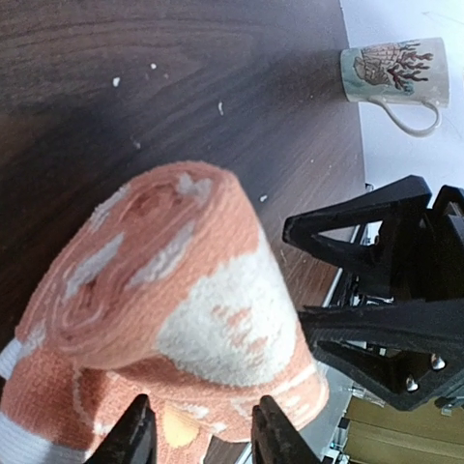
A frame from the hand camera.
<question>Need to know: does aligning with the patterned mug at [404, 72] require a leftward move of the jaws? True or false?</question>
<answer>false</answer>
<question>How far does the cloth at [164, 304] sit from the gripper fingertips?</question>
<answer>~1.8 in</answer>
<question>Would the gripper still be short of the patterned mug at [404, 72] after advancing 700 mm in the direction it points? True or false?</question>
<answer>false</answer>
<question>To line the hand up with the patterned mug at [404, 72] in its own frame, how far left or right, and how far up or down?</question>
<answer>right by 9.3 in and up by 5.7 in</answer>
